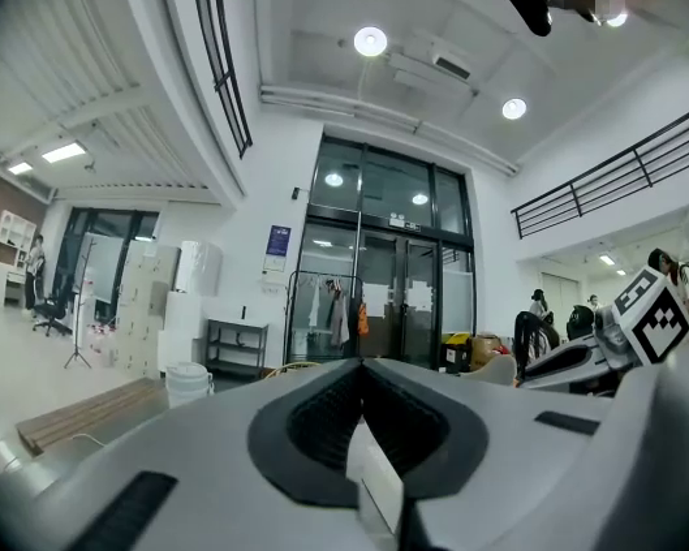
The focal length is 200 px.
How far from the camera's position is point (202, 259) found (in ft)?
7.182

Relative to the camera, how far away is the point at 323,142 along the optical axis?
3.530m

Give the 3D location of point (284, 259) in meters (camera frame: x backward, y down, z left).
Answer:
(-2.746, -0.217, 0.851)

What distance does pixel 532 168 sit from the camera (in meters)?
3.104

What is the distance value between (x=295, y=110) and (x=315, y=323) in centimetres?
400.7

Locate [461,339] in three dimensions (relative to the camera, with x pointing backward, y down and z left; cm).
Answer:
(-317.0, 119.5, -211.9)

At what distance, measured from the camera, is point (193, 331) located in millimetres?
1967

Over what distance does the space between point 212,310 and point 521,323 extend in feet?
11.616

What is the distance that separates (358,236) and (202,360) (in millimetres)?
2891

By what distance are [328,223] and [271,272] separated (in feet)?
4.120

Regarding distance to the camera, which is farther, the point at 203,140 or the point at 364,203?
the point at 364,203

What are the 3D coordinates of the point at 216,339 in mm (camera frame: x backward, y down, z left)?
(-2375, 864, 1714)

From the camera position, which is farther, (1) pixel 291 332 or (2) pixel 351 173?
(2) pixel 351 173

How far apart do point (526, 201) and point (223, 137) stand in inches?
227.91

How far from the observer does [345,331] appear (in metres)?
2.467

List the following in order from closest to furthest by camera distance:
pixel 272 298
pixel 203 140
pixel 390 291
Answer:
pixel 203 140 < pixel 272 298 < pixel 390 291

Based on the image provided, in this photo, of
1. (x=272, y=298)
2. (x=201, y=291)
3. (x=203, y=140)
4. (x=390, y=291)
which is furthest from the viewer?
(x=390, y=291)

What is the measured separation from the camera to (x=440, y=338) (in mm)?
3278

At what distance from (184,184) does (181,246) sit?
1179 mm

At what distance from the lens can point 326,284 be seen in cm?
272.5

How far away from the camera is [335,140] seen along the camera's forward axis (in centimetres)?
357.1

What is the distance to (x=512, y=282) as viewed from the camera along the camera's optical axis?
3423mm
